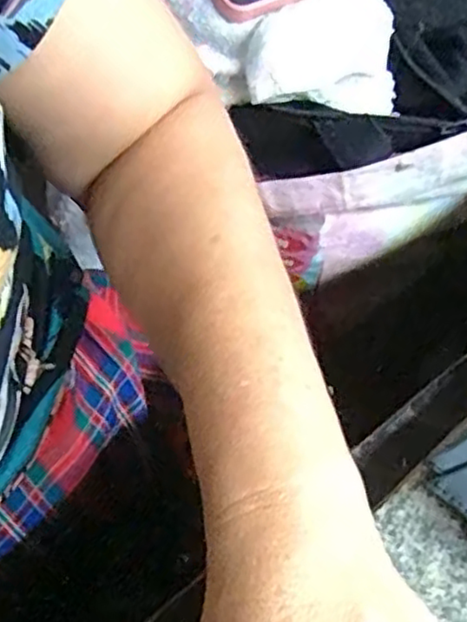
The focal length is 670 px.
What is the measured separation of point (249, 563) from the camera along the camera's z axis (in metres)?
0.19

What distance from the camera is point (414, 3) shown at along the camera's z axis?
0.41m

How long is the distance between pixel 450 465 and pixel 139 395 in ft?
0.72

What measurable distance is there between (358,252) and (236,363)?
231mm

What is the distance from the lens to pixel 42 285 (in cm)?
36.2

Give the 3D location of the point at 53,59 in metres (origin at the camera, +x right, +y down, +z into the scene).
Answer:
(-0.066, -0.092, 0.249)

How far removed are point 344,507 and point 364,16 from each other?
0.31 m

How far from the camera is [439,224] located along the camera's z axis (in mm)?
456

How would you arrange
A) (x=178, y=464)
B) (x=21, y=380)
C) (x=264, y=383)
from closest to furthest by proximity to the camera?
1. (x=264, y=383)
2. (x=21, y=380)
3. (x=178, y=464)

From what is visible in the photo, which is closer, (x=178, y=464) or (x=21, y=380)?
(x=21, y=380)

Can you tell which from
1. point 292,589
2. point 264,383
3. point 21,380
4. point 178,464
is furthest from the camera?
point 178,464

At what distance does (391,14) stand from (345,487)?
0.990 feet

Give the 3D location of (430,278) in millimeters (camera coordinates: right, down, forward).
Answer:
(137, -22, 485)

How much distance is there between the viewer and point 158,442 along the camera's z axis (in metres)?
0.47

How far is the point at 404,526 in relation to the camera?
23.5cm

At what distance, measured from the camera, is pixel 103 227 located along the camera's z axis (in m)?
0.29

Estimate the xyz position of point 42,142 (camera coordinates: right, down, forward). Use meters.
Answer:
(-0.081, -0.071, 0.285)

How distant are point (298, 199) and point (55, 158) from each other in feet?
0.51

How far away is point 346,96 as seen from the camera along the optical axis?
39.1 centimetres

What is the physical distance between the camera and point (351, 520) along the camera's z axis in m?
0.20

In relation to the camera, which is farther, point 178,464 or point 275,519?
point 178,464

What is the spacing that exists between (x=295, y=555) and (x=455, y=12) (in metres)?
0.34

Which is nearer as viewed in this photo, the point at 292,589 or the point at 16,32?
the point at 292,589
